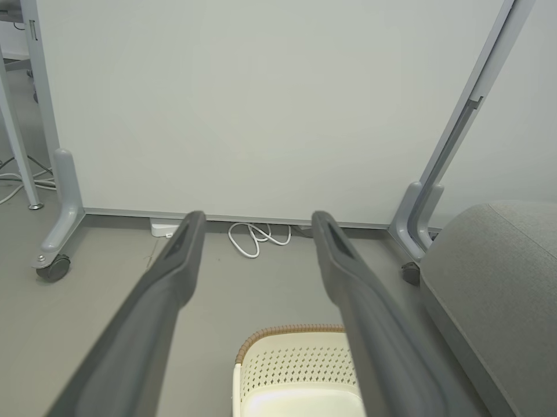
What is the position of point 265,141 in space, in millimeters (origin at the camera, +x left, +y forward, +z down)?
(33, 711, -172)

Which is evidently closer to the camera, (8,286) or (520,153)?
(8,286)

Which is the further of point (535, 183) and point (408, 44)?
point (535, 183)

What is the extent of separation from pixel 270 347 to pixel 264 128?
1.580ft

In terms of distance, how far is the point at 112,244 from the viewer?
2.476 feet

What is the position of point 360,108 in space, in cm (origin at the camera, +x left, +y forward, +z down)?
(-20.2, 70.3, -25.1)

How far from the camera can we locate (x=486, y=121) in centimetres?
77.8

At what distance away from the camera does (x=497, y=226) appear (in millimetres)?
545

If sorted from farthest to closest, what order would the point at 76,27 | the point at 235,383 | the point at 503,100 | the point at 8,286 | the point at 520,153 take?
the point at 520,153 > the point at 503,100 > the point at 8,286 > the point at 76,27 > the point at 235,383

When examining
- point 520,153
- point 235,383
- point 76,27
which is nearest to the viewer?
point 235,383

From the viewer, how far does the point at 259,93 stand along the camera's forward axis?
25.37 inches

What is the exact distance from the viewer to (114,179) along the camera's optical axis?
706mm

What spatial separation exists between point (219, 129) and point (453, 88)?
597mm

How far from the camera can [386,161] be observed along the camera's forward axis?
0.80m

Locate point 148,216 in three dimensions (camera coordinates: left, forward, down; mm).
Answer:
(366, 781, 23)

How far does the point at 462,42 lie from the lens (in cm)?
64.7

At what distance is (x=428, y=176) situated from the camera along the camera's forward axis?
2.818 feet

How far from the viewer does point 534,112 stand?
0.78m

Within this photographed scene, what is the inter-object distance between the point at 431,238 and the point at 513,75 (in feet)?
1.77

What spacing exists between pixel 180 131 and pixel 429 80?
62.0cm

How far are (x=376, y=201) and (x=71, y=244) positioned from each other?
0.87 meters

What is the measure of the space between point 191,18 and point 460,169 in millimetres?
836

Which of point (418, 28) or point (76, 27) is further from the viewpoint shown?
point (418, 28)
